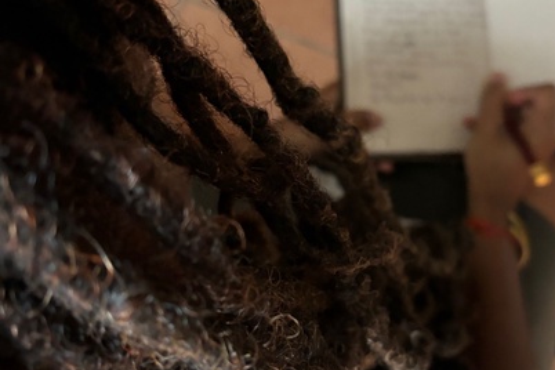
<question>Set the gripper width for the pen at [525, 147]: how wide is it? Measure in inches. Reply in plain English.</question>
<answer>0.3 inches, roughly.</answer>
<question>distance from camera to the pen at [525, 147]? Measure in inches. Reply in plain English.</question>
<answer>Roughly 41.2 inches from the viewpoint.</answer>
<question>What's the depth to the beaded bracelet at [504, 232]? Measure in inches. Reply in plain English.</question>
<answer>Roughly 38.5 inches from the viewpoint.</answer>
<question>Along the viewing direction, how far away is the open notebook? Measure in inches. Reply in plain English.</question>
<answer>44.6 inches.</answer>
